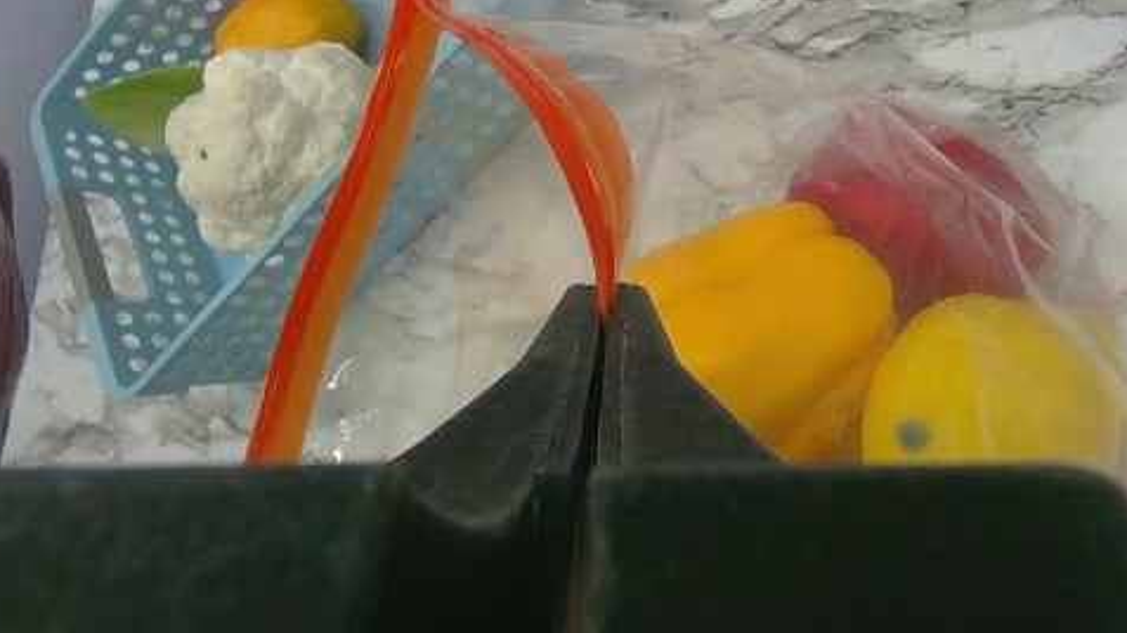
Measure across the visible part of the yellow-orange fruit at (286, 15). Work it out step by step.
True span ~ 6.9 cm
Edge pixels: (227, 17), (357, 14)
Span in the image = sqrt((357 - 227)**2 + (17 - 14)**2) = 130 px
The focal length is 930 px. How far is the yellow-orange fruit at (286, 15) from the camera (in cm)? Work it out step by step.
Depth = focal length * true span / span in the image = 930 * 6.9 / 130 = 49.4 cm
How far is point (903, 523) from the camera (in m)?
0.04
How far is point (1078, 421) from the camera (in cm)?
22.5
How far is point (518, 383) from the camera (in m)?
0.10
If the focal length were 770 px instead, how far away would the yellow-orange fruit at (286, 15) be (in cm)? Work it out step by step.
Depth = focal length * true span / span in the image = 770 * 6.9 / 130 = 40.9 cm
